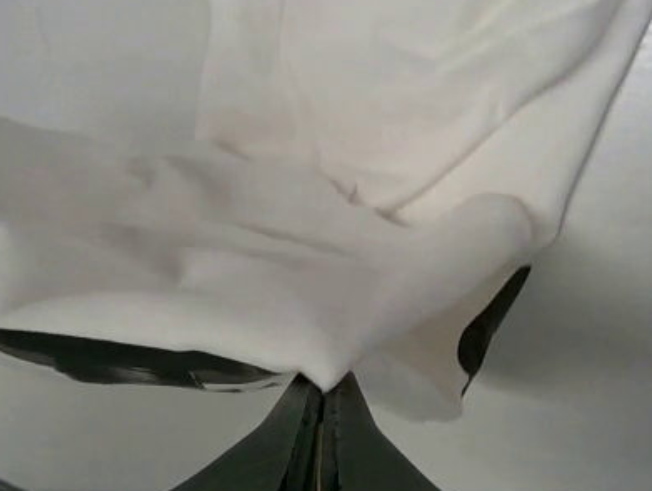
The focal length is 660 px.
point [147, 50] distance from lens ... 16.2 inches.
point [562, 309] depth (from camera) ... 11.9 inches.
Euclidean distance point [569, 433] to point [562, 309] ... 2.5 inches.
